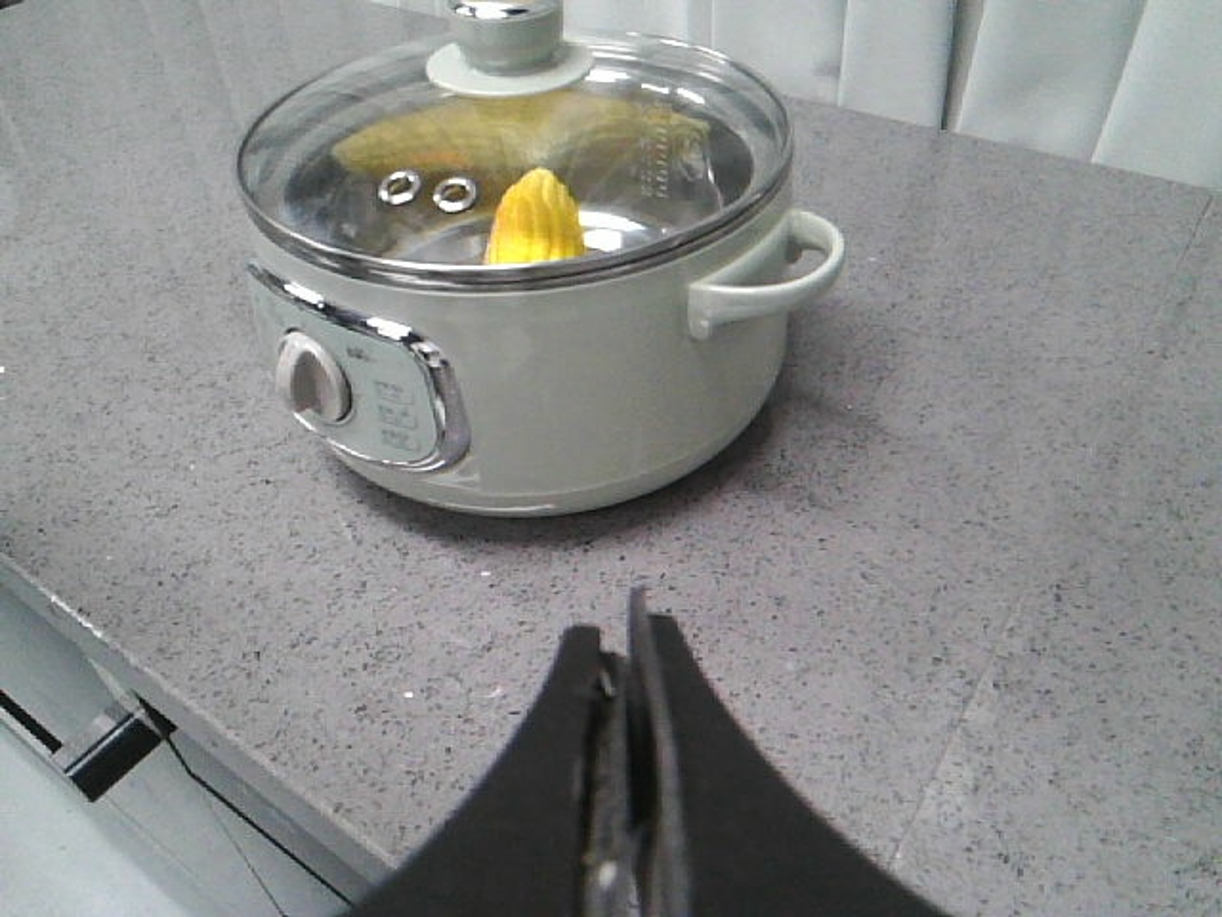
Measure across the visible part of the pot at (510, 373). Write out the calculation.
Actual size ≈ 22.5 cm
Opposite edges: (276, 369), (789, 141)
Apparent size = √((789 - 276)² + (369 - 141)²) = 561 px
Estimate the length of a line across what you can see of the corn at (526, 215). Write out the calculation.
Actual size ≈ 3.8 cm
Opposite edges: (495, 215), (577, 215)
Apparent size = 577 - 495 = 82 px
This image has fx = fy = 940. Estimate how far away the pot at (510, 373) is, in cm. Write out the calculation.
Distance from the camera = focal length · actual size / apparent size = 940 · 22.5 / 561 = 37.7 cm
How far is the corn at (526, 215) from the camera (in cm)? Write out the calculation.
Distance from the camera = focal length · actual size / apparent size = 940 · 3.8 / 82 = 43.6 cm
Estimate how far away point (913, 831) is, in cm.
31.6
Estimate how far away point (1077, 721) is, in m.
0.344
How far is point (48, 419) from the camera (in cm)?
49.3
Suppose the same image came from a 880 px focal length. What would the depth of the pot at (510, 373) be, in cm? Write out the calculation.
Distance from the camera = focal length · actual size / apparent size = 880 · 22.5 / 561 = 35.3 cm
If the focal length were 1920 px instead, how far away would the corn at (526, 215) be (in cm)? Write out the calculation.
Distance from the camera = focal length · actual size / apparent size = 1920 · 3.8 / 82 = 89.0 cm
